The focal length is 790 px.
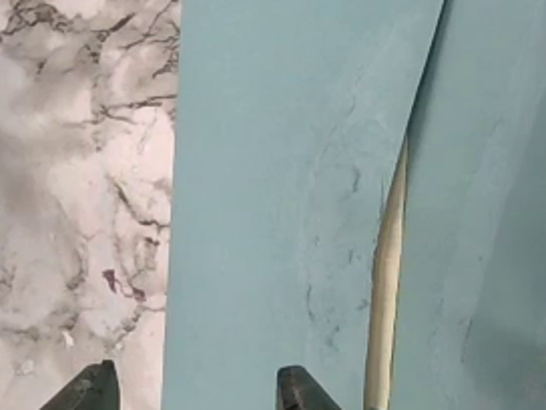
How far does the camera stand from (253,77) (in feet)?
0.754

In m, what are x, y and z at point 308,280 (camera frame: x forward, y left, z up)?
(0.226, -0.010, -0.022)

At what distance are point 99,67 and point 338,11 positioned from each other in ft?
0.348

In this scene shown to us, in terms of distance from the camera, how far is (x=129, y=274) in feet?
0.945

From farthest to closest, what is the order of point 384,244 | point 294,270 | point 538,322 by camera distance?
point 294,270
point 384,244
point 538,322

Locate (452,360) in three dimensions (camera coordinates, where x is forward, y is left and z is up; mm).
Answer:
(197, -45, -39)

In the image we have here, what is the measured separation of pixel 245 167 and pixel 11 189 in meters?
0.143

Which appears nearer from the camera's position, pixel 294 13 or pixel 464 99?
pixel 464 99

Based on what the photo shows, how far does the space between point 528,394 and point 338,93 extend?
89mm

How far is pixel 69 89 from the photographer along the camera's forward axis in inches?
11.58

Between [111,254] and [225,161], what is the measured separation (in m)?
0.076

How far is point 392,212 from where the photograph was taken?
8.03 inches

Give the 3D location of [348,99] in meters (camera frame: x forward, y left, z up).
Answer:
(0.209, -0.019, 0.027)

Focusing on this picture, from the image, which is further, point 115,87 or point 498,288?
point 115,87

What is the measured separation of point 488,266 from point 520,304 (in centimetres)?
1.2

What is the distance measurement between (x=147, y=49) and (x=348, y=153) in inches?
3.47

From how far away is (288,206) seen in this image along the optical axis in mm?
228

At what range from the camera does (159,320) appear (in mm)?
281

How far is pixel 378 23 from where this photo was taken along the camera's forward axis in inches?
7.88

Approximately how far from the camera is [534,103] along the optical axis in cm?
17.8

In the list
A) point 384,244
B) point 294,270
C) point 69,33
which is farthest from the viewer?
point 69,33

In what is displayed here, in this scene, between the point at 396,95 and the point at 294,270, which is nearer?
the point at 396,95

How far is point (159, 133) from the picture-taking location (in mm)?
264
